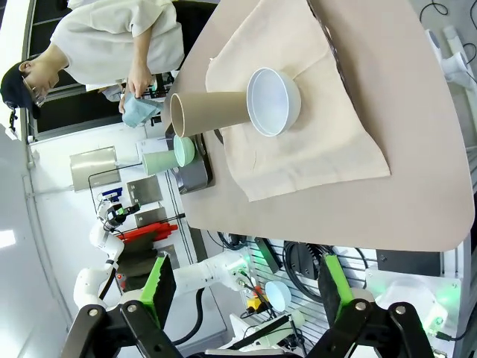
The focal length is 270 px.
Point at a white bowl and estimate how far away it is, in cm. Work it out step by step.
Position in the image: (273, 98)
Opposite edges: (273, 70), (273, 136)
Apparent span = 136 − 70 = 66 px
True span ≈ 11.2 cm
Distance from the camera = focal length × true span / apparent span = 270 × 11.2 / 66 = 45.8 cm
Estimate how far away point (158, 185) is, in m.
4.404
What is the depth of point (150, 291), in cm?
10.5
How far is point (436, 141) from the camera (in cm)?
25.2
